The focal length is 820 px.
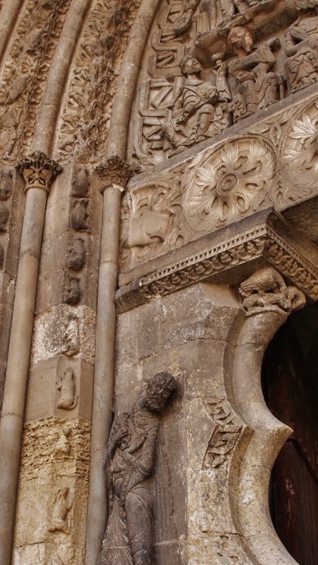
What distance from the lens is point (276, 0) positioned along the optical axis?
573cm

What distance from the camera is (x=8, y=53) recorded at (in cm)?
642

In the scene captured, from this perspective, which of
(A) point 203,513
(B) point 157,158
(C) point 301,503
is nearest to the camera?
(A) point 203,513

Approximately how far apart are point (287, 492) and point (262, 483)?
679 millimetres

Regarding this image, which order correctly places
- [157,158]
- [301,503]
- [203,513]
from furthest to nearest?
[157,158] → [301,503] → [203,513]

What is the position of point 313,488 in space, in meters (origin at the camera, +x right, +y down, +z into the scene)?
(0.98, 1.30, 5.09)

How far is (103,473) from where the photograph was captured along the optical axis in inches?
174

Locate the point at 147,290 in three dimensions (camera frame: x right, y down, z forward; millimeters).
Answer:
(-68, 50, 4948)

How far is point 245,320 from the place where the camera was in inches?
183

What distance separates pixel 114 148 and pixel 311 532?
2.88m

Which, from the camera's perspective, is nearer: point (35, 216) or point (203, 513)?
point (203, 513)

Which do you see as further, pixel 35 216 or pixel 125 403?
pixel 35 216

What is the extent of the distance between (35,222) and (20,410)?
1.36m

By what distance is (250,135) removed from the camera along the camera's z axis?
5059mm

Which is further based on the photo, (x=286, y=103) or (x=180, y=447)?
(x=286, y=103)

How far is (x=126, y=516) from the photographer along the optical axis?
4.15 metres

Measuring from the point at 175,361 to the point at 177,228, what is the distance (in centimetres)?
95

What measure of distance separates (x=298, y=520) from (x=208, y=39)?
11.2 ft

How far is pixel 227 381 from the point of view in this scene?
14.3 ft

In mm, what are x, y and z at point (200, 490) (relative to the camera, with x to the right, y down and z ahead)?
(210, 1046, 4042)

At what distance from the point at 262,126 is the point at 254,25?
1.15 meters

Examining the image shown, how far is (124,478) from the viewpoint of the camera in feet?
13.9

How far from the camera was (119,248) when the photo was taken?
5.33 metres
